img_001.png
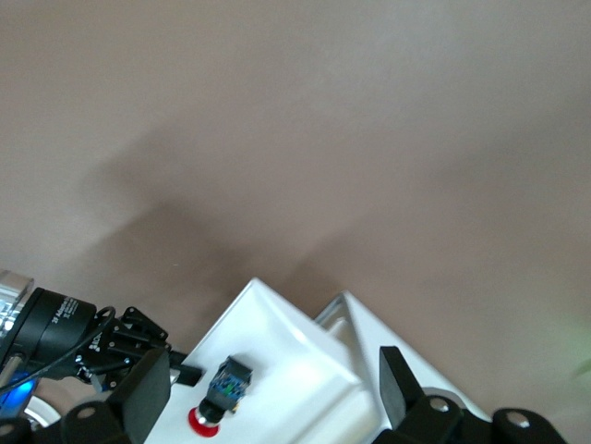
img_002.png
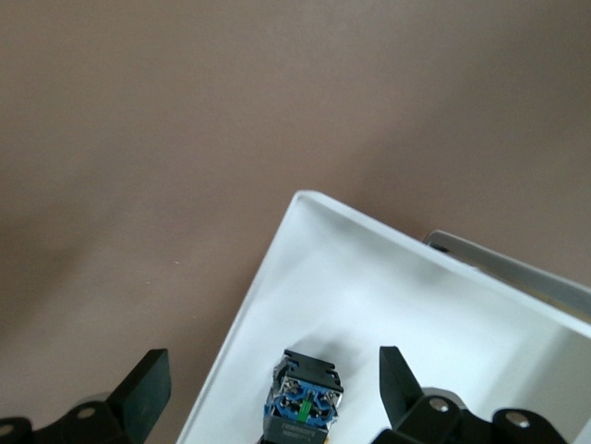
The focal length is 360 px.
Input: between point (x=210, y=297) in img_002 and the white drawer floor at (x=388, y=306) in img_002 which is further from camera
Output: Point (x=210, y=297) in img_002
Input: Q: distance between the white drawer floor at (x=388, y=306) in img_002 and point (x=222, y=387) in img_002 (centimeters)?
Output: 11.0 cm
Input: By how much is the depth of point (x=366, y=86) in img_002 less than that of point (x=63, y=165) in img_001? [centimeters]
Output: 18.1 cm
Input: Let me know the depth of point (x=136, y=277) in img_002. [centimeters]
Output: 34.7 cm
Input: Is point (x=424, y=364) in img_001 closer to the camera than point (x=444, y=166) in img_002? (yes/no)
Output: No
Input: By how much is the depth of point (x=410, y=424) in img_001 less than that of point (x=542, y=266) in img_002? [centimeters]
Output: 28.1 cm
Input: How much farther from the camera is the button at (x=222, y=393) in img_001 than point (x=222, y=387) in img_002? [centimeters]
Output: 18.3 cm
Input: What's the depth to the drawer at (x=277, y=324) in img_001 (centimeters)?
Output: 40.7 cm
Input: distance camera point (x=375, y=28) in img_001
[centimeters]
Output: 47.0 cm
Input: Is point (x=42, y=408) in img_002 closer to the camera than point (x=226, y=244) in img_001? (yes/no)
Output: Yes
